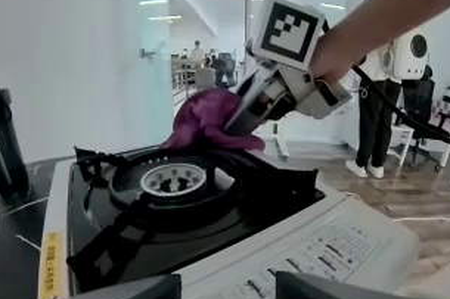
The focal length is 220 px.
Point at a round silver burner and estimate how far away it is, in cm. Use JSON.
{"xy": [168, 180], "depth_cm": 24.0}
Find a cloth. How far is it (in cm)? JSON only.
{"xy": [202, 118], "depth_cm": 30.8}
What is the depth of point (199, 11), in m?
2.534
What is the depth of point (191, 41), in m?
2.817
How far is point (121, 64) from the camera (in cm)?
148.2
